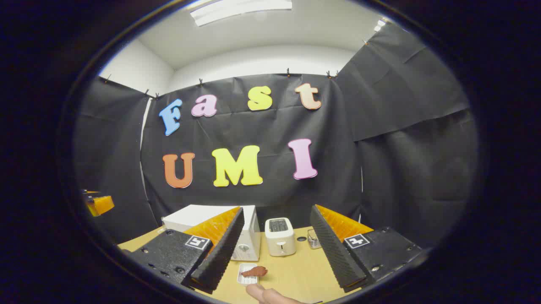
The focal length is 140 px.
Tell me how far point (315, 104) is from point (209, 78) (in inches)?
43.28

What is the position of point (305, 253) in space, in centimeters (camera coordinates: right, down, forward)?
(16.7, 54.9, 48.8)

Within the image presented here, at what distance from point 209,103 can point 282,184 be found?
3.051 ft

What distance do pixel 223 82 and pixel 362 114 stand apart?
3.922 feet

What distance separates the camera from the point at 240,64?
1.206 m

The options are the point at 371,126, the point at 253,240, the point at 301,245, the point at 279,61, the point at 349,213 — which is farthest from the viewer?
the point at 279,61

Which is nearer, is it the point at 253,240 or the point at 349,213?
the point at 253,240

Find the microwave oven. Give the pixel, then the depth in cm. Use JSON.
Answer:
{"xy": [250, 236], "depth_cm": 41.7}

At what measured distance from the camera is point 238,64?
121.0cm

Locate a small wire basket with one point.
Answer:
(312, 239)

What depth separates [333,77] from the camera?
1.021 metres

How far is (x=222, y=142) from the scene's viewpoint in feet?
3.095

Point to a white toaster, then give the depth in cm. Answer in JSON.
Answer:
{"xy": [280, 236], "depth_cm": 48.8}

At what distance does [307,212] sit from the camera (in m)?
0.871

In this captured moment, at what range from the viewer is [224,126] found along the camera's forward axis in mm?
959

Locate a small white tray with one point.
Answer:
(248, 280)

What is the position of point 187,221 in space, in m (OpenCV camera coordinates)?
(-0.366, 0.327, 0.438)

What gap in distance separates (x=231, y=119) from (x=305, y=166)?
0.671 meters

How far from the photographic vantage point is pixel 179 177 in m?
0.848

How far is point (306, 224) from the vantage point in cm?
85.7

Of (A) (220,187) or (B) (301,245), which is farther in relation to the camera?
(A) (220,187)
